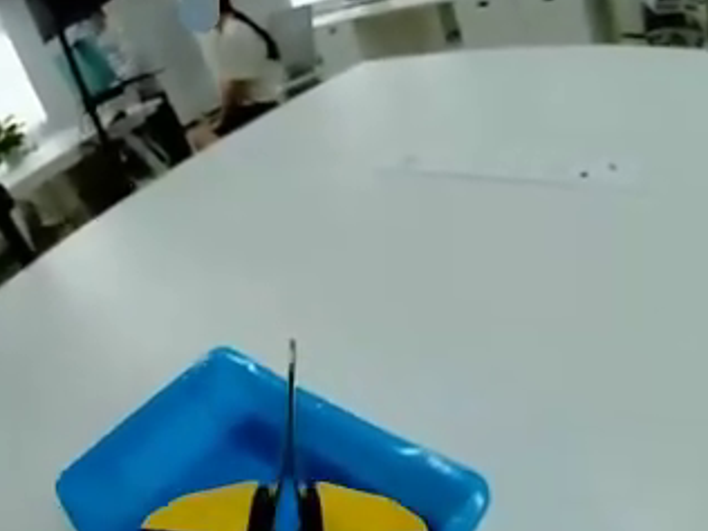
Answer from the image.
Prompt: Determine whether pixel (330, 243) is positioned farther from the camera than pixel (621, 429).
Response: Yep

Prompt: Pixel (538, 50) or pixel (45, 66), which one's closer?
Response: pixel (538, 50)

Prompt: Please report the distance between the lens and pixel (415, 274). Use centimetres. Leave out the unit.
Response: 35.1

